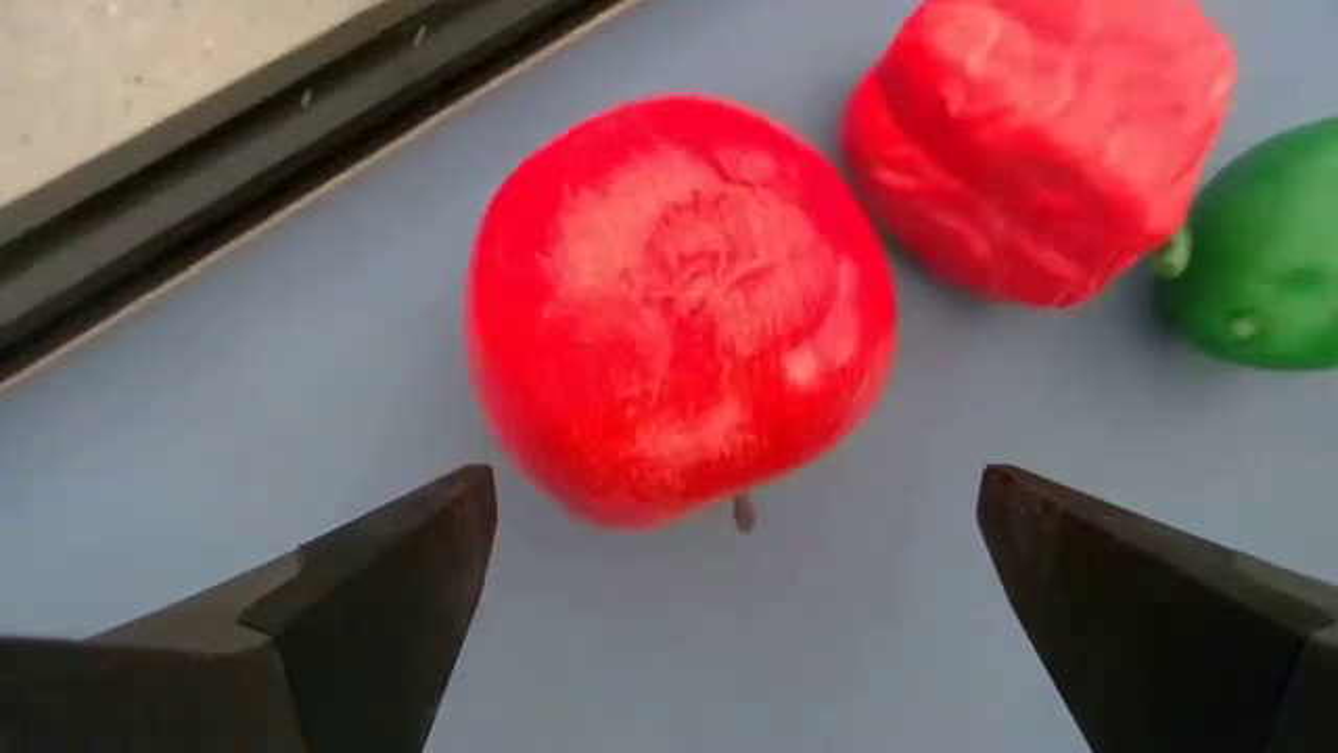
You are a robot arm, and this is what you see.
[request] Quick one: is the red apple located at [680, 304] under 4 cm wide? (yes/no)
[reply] No.
